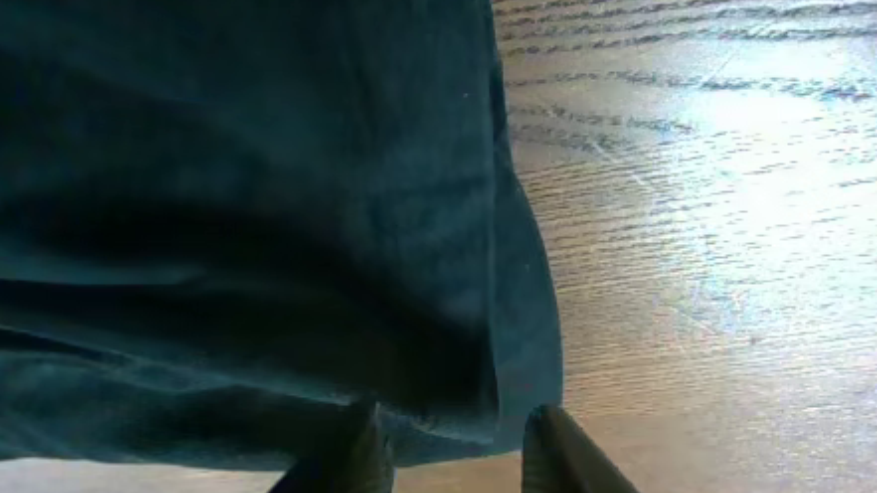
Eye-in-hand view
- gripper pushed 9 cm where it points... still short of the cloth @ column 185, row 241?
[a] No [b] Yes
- [a]
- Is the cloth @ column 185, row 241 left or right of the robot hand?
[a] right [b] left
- [b]
